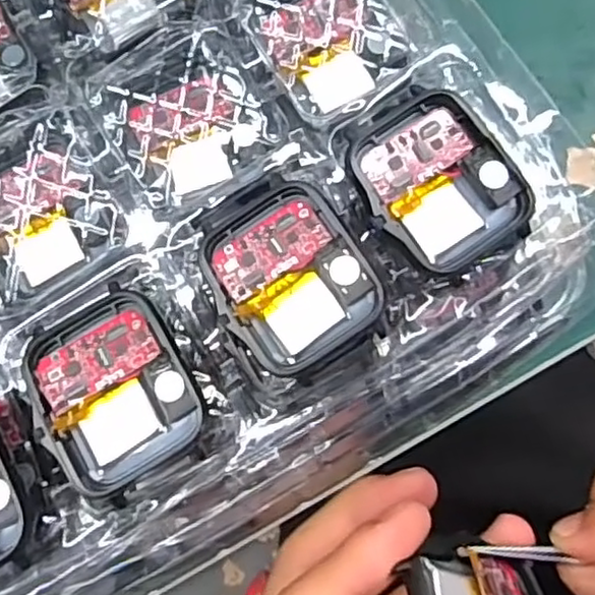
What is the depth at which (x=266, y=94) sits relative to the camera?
0.617 ft

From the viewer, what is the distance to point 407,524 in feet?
0.604

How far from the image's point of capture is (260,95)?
188mm

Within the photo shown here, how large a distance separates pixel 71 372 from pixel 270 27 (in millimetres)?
111

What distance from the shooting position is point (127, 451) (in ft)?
0.565

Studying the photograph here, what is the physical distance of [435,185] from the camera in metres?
0.177

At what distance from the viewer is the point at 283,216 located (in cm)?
17.7

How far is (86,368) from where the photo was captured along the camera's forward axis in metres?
0.173

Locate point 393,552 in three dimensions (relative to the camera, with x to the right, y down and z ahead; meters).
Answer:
(0.023, 0.062, 0.182)

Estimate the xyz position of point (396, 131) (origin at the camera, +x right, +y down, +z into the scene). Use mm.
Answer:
(26, -45, 176)

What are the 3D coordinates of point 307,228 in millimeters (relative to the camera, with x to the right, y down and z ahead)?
(2, -20, 176)

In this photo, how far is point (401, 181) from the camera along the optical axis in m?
0.174

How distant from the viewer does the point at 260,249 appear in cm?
17.6
